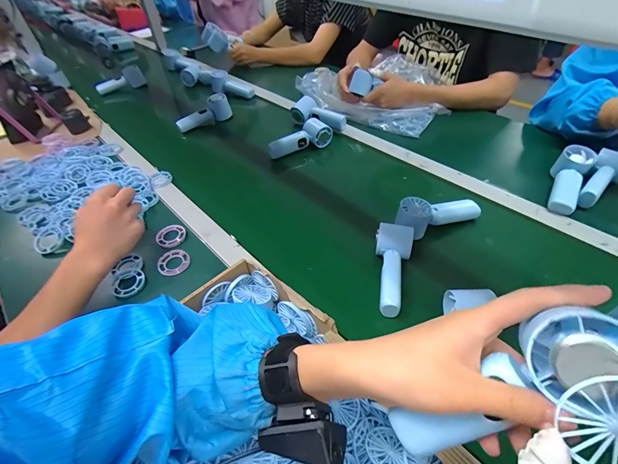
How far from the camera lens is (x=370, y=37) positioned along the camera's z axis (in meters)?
1.066

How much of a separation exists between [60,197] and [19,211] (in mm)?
74

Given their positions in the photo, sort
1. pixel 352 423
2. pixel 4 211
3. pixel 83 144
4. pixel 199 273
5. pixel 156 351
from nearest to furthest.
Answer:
pixel 156 351
pixel 352 423
pixel 199 273
pixel 4 211
pixel 83 144

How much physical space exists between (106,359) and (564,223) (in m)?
0.683

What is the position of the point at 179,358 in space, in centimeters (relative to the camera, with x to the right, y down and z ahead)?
(-11.0, 10.7, 27.4)

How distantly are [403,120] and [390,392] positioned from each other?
752mm

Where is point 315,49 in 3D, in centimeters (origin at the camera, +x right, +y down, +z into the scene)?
(2.4, -66.0, 117.3)

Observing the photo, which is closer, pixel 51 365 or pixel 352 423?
pixel 51 365

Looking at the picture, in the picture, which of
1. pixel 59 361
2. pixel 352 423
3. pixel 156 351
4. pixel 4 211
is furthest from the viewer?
pixel 4 211

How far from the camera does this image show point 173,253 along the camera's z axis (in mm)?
552

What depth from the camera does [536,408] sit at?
17.6 cm

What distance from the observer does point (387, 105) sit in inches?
33.04

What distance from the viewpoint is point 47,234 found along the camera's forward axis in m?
0.579

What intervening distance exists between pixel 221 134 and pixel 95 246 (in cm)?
56.2

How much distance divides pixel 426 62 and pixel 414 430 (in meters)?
1.104

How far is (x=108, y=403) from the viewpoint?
9.31 inches

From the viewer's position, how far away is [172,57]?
110.8 cm

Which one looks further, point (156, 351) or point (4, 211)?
point (4, 211)

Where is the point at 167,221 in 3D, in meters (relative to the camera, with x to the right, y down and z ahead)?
(-0.264, -0.019, 0.606)

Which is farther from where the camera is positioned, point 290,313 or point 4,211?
point 4,211

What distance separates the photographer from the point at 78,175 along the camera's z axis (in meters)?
0.683

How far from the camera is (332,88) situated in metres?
0.913

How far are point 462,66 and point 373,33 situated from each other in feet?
1.022
